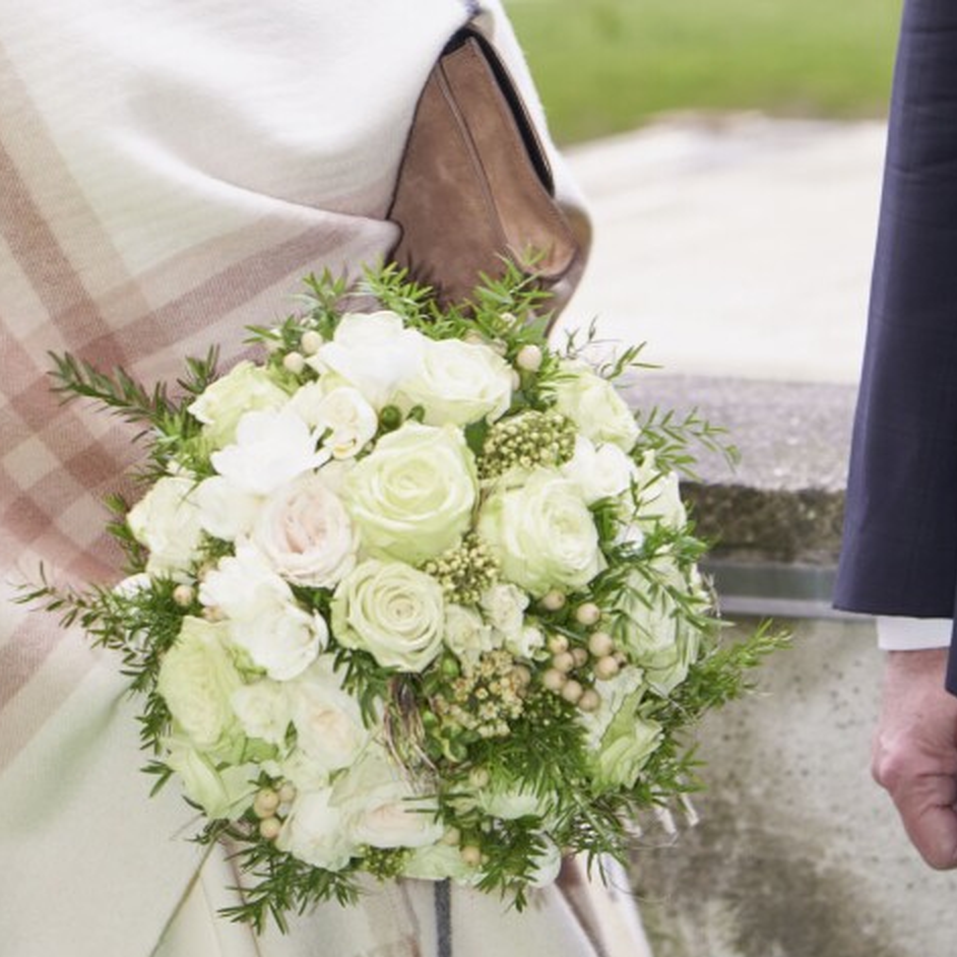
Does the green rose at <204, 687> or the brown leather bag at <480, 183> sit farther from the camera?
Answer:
the brown leather bag
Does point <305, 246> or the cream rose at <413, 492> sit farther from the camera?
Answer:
point <305, 246>
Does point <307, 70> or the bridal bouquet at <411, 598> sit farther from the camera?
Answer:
point <307, 70>
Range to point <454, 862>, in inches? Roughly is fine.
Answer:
roughly 40 inches
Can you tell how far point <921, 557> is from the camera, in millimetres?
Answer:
roughly 1061 millimetres
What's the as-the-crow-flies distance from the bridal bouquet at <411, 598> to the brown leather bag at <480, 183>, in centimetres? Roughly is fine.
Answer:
roughly 28 centimetres
